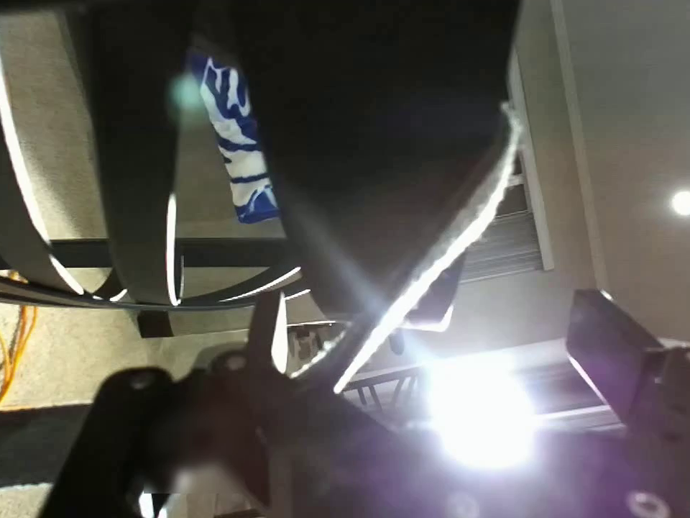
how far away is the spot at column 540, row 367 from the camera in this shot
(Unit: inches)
The depth is 150.9 inches.

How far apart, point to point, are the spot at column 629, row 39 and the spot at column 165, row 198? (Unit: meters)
Estimated: 3.742 meters.

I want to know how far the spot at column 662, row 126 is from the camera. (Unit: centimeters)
The camera is 299.8 centimeters from the spot at column 662, row 126.

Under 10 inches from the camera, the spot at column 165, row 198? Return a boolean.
True

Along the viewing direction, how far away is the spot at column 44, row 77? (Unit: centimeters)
Somewhere near 137.9 centimeters.

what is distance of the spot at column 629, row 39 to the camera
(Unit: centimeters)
The depth is 318.8 centimeters.

